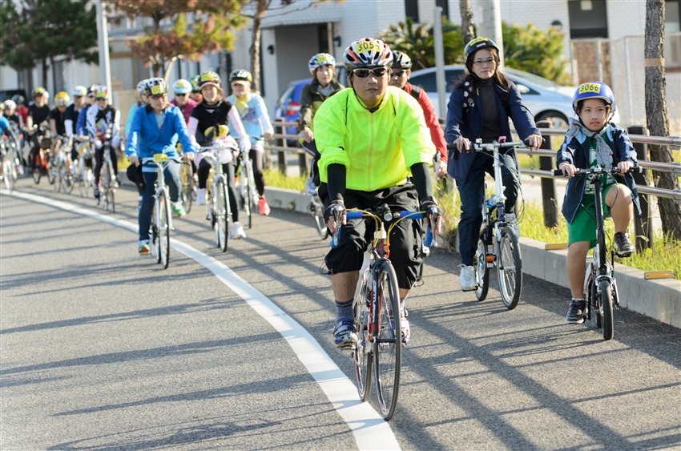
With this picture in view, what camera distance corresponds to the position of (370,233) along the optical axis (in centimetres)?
576

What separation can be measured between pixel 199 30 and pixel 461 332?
80.4ft

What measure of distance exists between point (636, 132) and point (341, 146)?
147 inches

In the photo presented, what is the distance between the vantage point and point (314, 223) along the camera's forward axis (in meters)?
14.1

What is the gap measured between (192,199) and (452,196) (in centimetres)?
665

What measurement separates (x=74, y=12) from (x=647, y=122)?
4321 cm

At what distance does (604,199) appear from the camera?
275 inches

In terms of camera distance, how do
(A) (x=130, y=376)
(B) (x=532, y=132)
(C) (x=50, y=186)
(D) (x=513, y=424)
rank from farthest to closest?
1. (C) (x=50, y=186)
2. (B) (x=532, y=132)
3. (A) (x=130, y=376)
4. (D) (x=513, y=424)

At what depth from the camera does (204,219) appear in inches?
606

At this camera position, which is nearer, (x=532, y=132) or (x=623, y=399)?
(x=623, y=399)

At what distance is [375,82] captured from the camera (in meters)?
5.65

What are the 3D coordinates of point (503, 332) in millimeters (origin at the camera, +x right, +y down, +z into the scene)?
(1090, 712, 7227)

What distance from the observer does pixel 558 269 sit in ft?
28.9

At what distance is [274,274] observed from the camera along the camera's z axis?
10234 millimetres

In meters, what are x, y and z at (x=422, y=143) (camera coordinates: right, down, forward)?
(0.43, -0.43, 5.69)

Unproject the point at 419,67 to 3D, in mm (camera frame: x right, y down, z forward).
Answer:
(2197, -4394, 30094)

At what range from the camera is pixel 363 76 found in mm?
5680

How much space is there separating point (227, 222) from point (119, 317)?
10.7 feet

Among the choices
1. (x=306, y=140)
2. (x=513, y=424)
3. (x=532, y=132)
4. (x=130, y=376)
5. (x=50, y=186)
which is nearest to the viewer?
(x=513, y=424)

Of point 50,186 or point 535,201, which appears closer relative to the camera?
point 535,201

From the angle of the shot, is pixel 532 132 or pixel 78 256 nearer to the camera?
pixel 532 132

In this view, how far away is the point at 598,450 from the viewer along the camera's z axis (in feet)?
15.6

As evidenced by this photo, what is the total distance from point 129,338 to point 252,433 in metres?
2.80
